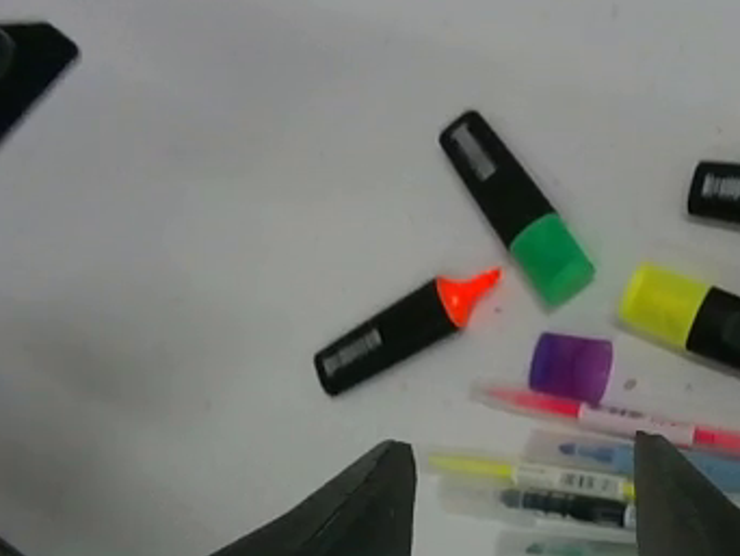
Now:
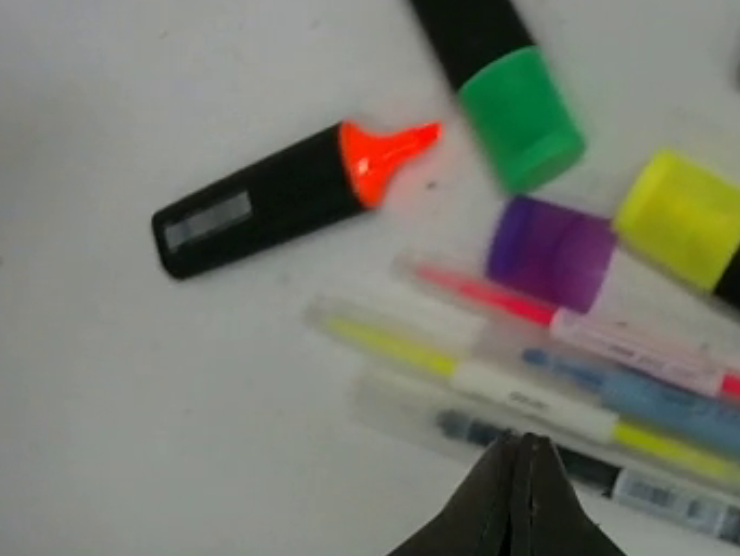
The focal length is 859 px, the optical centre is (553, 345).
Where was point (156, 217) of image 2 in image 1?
[317, 355]
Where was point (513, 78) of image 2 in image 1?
[543, 233]
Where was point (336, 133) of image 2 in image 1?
[434, 283]
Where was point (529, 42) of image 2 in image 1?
[551, 210]
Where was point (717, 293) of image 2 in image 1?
[688, 348]
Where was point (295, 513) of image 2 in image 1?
[423, 546]
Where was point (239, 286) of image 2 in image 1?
[373, 395]
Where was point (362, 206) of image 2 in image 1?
[455, 327]
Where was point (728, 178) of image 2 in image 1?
[688, 277]
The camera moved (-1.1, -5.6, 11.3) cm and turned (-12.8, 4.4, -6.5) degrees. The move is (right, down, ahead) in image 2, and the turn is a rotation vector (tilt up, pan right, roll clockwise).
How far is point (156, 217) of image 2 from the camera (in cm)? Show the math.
Match in image 1: (317, 355)
Lens distortion: small
Without the rotation = (317, 355) rotated by (12.8, -4.4, 6.5) degrees = (249, 126)
Parallax in x = 249 - 156 = 93 px
Pixels from centre = 249 - 553 = -304 px
Depth = (focal length · move right - pixels from centre · move ahead) / parallax = (859 · (-1.1) - (-304) · 11.3) / 93 = (-944.9 - (-3435.2)) / 93 = 2490.3 / 93 = 26.8 cm
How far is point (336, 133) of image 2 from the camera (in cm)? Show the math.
Match in image 1: (434, 283)
Lens distortion: small
Without the rotation = (434, 283) rotated by (12.8, -4.4, 6.5) degrees = (378, 64)
Parallax in y = 64 - 133 = -69 px
Pixels from centre = 64 - 345 = -281 px
Depth = (focal length · move down - pixels from centre · move ahead) / parallax = (859 · (-5.6) - (-281) · 11.3) / (-69) = (-4810.4 - (-3175.3)) / (-69) = -1635.1 / (-69) = 23.7 cm
